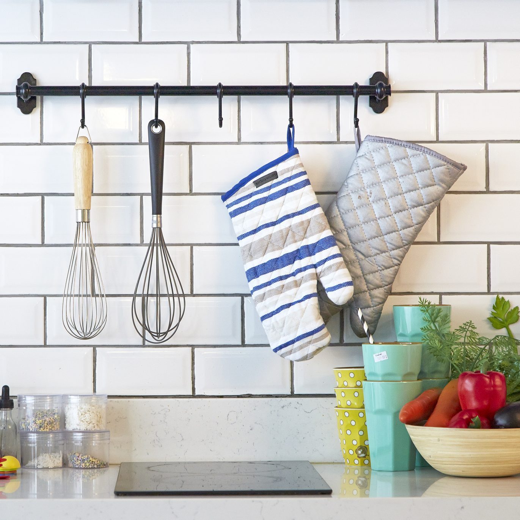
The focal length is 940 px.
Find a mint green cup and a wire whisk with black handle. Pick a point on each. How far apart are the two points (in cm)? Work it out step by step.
Mint green cup: at (389, 424), depth: about 128.0 cm
Wire whisk with black handle: at (157, 263), depth: about 139.3 cm
Difference in the image plane: about 39.5 cm
Depth difference = 139.3 - 128.0 = 11.3 cm
Total distance = sqrt(difference in the image plane^2 + depth difference^2) = sqrt(39.5^2 + 11.3^2) = 41.1 cm
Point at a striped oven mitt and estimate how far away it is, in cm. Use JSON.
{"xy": [286, 255], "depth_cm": 134.7}
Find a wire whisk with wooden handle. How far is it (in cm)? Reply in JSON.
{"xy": [83, 257], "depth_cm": 141.6}
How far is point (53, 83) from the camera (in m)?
1.425
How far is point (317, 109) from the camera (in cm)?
142.9
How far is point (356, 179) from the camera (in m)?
1.369
